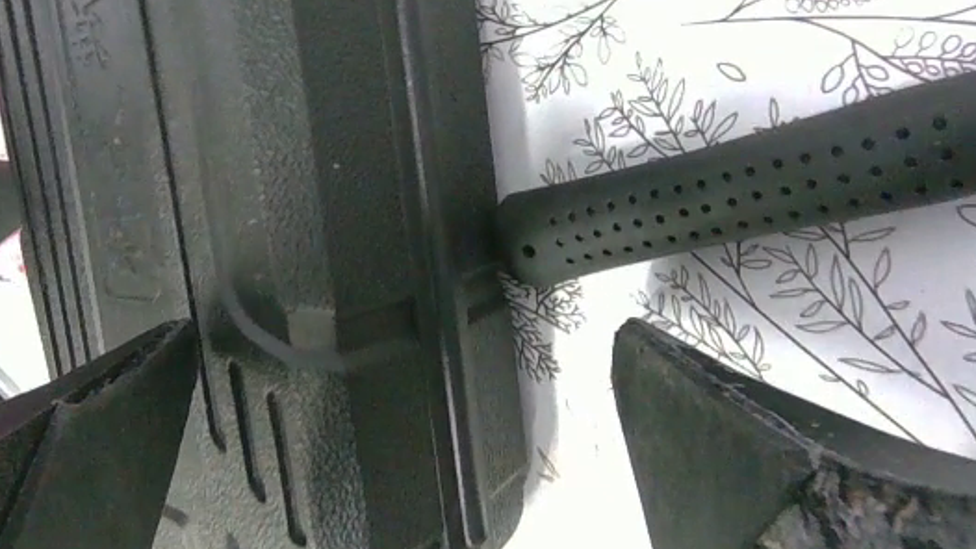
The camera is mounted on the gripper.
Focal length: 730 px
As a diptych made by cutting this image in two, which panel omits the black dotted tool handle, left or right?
left
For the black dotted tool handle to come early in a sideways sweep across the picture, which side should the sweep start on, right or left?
right
